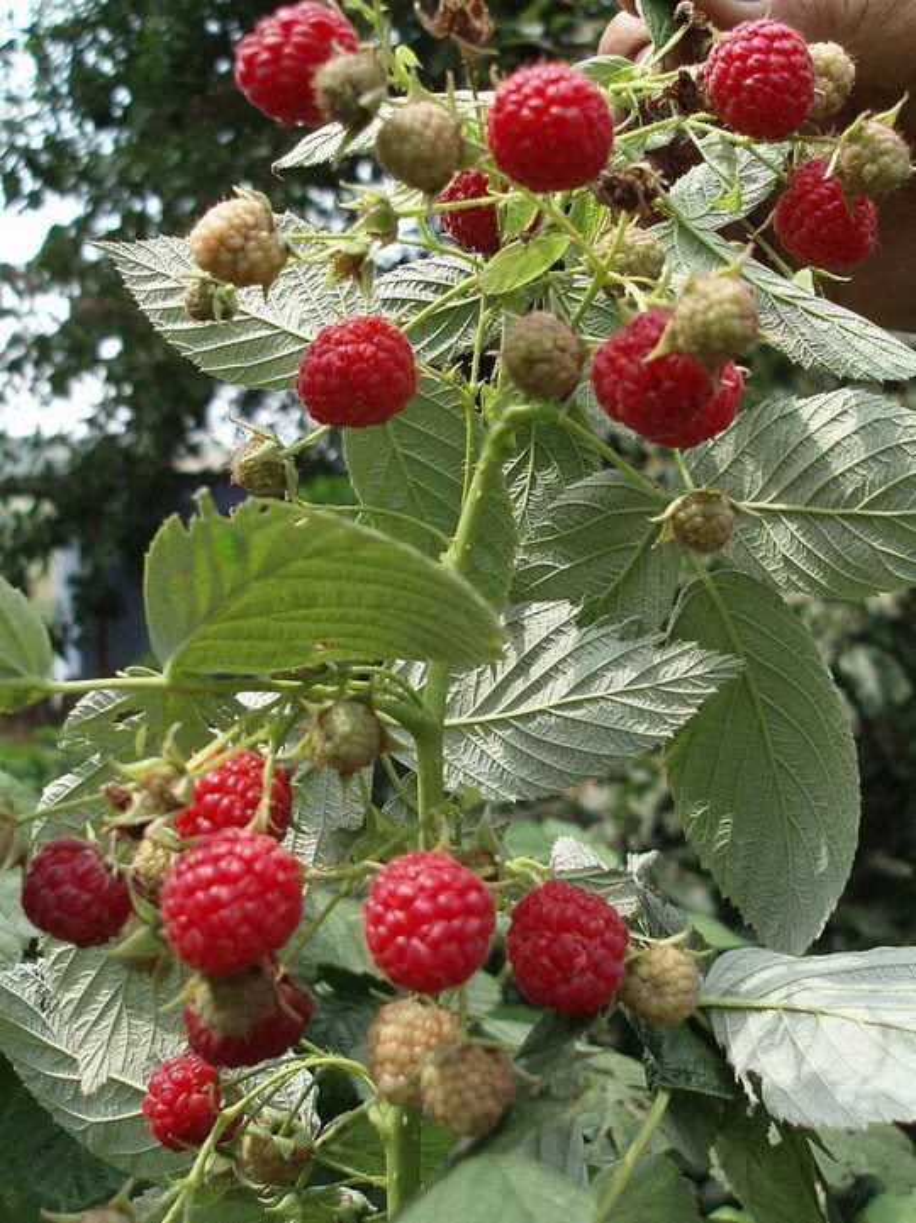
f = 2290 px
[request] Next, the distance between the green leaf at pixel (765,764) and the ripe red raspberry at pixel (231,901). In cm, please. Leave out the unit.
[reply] 12.7
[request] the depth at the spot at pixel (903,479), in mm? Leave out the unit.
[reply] 380
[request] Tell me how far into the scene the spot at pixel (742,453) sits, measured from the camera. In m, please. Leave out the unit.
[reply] 0.393
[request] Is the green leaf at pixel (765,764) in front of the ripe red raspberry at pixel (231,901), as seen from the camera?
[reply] No
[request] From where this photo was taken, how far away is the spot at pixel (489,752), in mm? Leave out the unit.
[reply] 373
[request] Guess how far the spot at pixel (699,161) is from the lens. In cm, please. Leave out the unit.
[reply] 42.0
